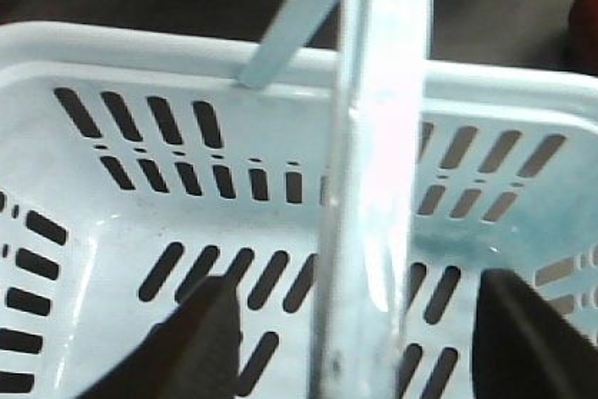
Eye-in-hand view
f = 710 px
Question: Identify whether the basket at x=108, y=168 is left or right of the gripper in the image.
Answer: left

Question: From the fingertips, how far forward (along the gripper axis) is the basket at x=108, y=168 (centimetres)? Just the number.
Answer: 20

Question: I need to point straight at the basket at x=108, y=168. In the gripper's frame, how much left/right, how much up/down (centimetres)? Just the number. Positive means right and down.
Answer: -11, 6

